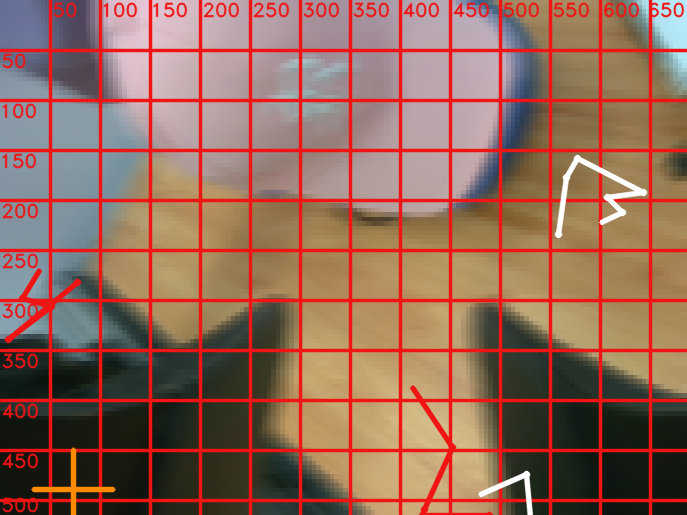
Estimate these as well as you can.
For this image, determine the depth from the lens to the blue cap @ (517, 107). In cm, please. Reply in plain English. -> Roughly 28.5 centimeters from the viewpoint.
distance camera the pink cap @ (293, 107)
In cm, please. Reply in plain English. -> Estimated at 25.9 centimeters.
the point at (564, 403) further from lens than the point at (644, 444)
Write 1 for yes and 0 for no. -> 1
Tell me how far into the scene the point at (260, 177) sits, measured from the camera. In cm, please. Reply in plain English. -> The point at (260, 177) sits about 30.7 centimeters away.
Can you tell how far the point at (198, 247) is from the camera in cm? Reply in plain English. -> Maybe 59.2 centimeters.
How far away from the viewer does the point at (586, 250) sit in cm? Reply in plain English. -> It's 32.7 centimeters away.
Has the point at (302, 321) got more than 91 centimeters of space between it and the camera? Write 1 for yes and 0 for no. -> 0
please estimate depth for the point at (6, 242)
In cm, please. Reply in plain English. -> 72.2 centimeters or so.
